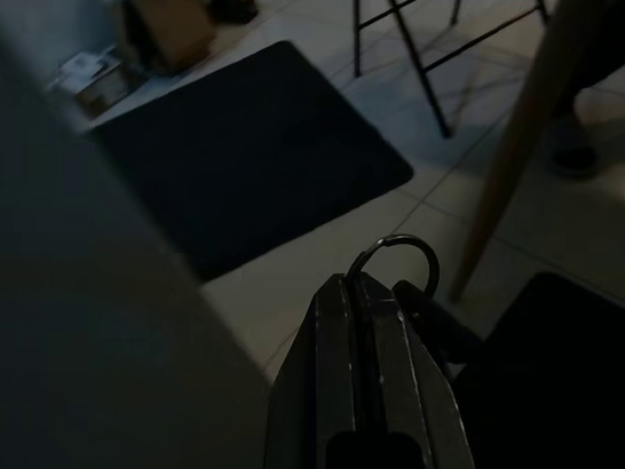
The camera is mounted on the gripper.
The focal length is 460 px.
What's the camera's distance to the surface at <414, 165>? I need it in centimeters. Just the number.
112

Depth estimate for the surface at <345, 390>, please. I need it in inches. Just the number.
3

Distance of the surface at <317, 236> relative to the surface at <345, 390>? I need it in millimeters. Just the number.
986

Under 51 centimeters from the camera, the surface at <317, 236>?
No.

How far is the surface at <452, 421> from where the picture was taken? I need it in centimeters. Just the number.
7

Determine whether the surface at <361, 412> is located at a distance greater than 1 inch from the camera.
Yes.

